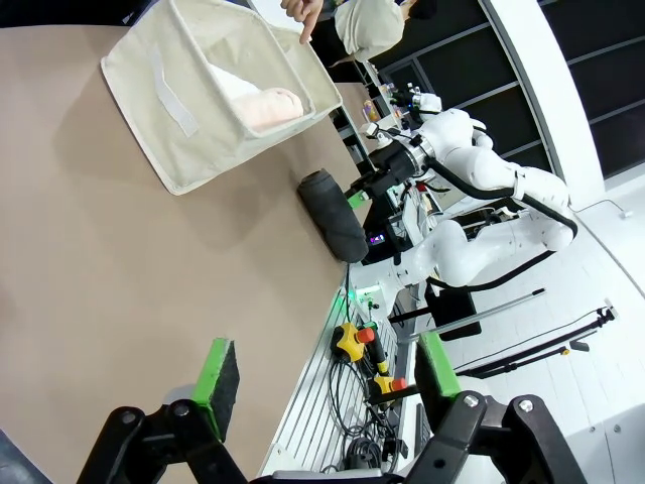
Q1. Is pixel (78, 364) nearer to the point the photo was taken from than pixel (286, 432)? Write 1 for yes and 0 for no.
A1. 1

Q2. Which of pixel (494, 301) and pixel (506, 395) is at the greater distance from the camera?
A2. pixel (494, 301)

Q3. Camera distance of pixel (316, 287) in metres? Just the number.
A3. 0.658

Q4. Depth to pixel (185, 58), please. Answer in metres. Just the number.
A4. 0.338

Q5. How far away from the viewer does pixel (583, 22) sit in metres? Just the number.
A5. 2.916

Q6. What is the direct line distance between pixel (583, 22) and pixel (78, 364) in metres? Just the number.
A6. 5.046

